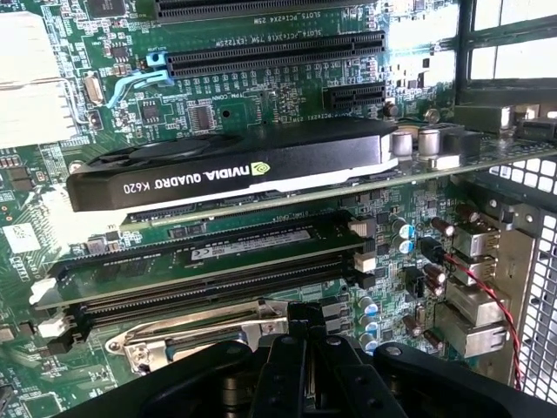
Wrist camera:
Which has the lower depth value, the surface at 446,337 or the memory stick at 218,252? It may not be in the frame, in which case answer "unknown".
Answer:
The memory stick at 218,252.
